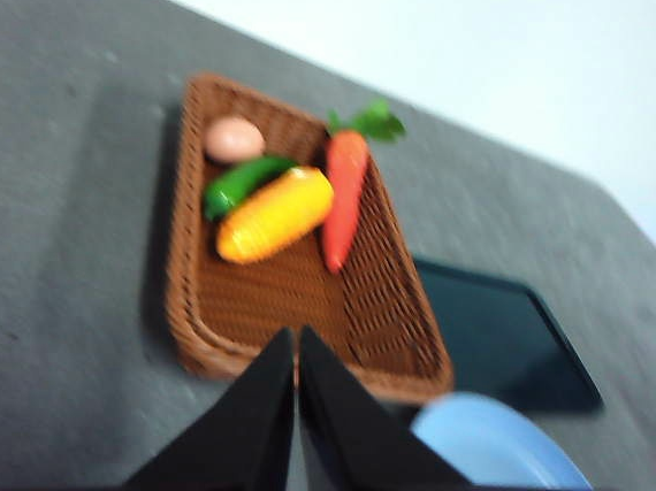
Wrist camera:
Distance the end effector must still advance to draw level with the orange-yellow corn? Use a full sentence.
Along the tool axis, the orange-yellow corn sits beyond the tool tip by 0.269 m.
Please say if the orange-yellow corn is on the left or right of the tool. Use a full sentence.
Relative to the gripper, the orange-yellow corn is on the left.
Relative to the TCP, is the red-orange carrot off to the right? Answer yes or no.
Yes.
Hey, is the green vegetable within 0.2 m of your fingertips right now? Answer yes or no.
No.
Please tell me the depth of the pale egg as seen from the camera. Use a full sentence.
The pale egg lies at roughly 0.456 m from the camera.
how far sideways is the brown wicker basket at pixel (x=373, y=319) from the tool tip
Use a full sentence.
In the left-right direction, the brown wicker basket is displaced from the claw by 0.060 m to the right.
Give me the side offset to the pale egg, measured from the fingertips. Use a full sentence.
The lateral move that lines the hand up with the pale egg is 0.056 m to the left.
